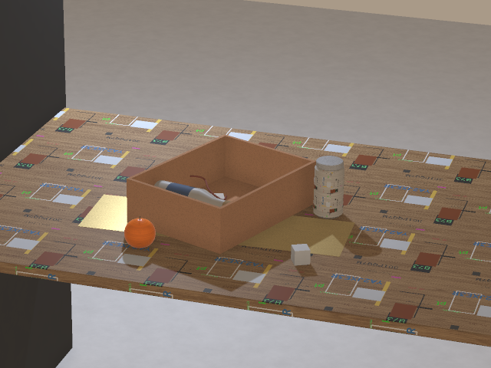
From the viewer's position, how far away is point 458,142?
7082 millimetres

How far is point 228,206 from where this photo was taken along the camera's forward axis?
409.7 centimetres

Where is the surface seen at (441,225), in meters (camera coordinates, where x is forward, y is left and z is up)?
(4.298, -0.498, -0.106)

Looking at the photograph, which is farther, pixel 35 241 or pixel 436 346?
pixel 436 346

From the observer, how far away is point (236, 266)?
4059 millimetres

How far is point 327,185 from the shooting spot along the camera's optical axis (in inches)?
168.61

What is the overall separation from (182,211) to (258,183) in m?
0.402

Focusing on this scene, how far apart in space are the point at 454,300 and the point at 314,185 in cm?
57.1

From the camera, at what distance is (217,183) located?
452.1 centimetres

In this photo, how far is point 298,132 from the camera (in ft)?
23.517

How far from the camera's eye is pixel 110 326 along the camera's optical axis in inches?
216.95

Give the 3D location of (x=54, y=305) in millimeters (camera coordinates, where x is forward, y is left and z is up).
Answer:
(5174, 586, -372)

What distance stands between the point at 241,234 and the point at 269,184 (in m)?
0.150

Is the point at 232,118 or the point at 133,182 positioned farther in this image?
the point at 232,118

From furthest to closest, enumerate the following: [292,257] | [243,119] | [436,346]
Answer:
1. [243,119]
2. [436,346]
3. [292,257]

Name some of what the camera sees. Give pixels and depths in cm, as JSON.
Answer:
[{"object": "jar", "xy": [328, 187], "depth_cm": 428.5}]

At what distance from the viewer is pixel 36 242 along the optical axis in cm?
416.6

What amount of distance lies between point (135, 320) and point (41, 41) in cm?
115.1
